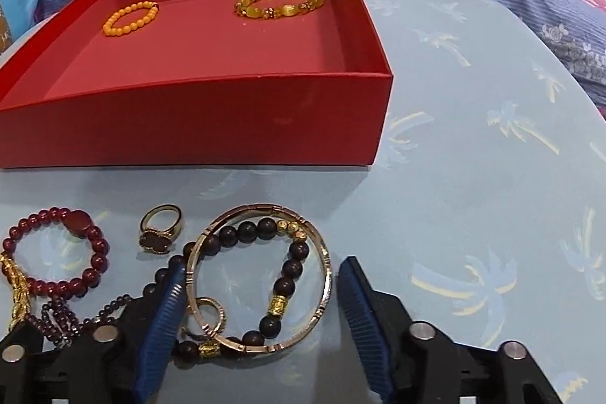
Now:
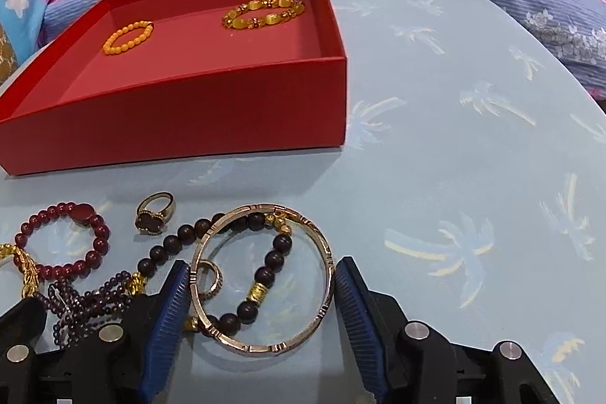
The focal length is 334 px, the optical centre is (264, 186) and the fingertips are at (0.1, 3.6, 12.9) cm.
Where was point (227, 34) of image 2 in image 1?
[239, 23]
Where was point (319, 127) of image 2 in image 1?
[347, 144]
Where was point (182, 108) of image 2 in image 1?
[197, 113]
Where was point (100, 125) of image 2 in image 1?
[101, 124]
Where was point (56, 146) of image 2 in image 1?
[49, 140]
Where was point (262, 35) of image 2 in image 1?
[278, 27]
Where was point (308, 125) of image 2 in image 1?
[334, 141]
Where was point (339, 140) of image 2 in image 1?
[367, 160]
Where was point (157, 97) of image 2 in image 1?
[170, 99]
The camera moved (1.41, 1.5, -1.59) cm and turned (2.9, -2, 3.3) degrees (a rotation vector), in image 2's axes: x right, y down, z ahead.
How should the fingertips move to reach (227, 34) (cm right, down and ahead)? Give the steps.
Match in image 1: (239, 23)
Lens distortion: noticeable, but triangulation still works here
With the camera's turn undone = (239, 23) rotated by (-2.9, 2, -3.3) degrees = (243, 45)
Disparity in x = 243 - 227 = 16 px
Pixels from centre = 243 - 264 = -21 px
Depth = (focal length * move right - pixels from centre * move ahead) / disparity = (334 * 1.41 - (-21) * (-1.59)) / 16 = (470.94 - 33.39) / 16 = 437.55 / 16 = 27.3 cm
Right of the camera ≈ -3.3 cm
Down from the camera ≈ -13.5 cm
From the fingertips = (right, down, depth) - fingertips = (-3.3, -13.5, 27.3) - (0.1, 3.6, 12.9) = (-3.4, -17.1, 14.4) cm
Would closing now pinch that exact spot? no
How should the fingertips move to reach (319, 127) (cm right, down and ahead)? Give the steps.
Match in image 1: (347, 144)
Lens distortion: small
With the camera's turn undone = (347, 144) rotated by (-2.9, 2, -3.3) degrees = (357, 156)
Disparity in x = 357 - 319 = 38 px
Pixels from centre = 357 - 264 = 93 px
Depth = (focal length * move right - pixels from centre * move ahead) / disparity = (334 * 1.41 - 93 * (-1.59)) / 38 = (470.94 - (-147.87)) / 38 = 618.81 / 38 = 16.3 cm
Right of the camera = (x - centre x) * depth / focal length = (319 - 264) * 16.3 / 334 = 2.7 cm
Down from the camera = (y - centre y) * depth / focal length = (127 - 186) * 16.3 / 334 = -2.9 cm
From the fingertips = (right, down, depth) - fingertips = (2.7, -2.9, 16.3) - (0.1, 3.6, 12.9) = (2.6, -6.5, 3.4) cm
Would closing now pinch that exact spot? no
